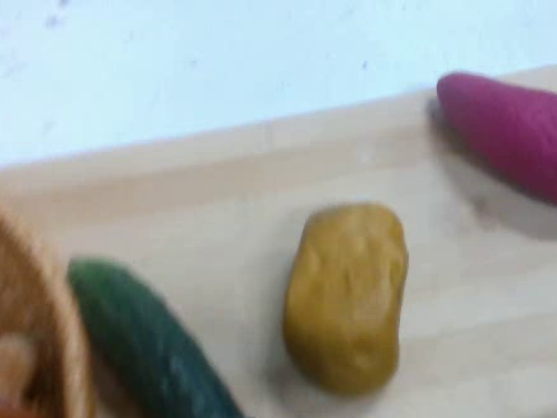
Q1. Tell me if the yellow-brown potato located at (350, 269) would slide into a 67mm opening without touching the sides. Answer yes or no.
A1. yes

Q2. How long does the yellow-brown potato located at (350, 269) measure from end to end (millimetres)?
A2. 90mm

Q3. Camera distance of the wooden cutting board located at (552, 317) (millimetres)?
A3. 381mm

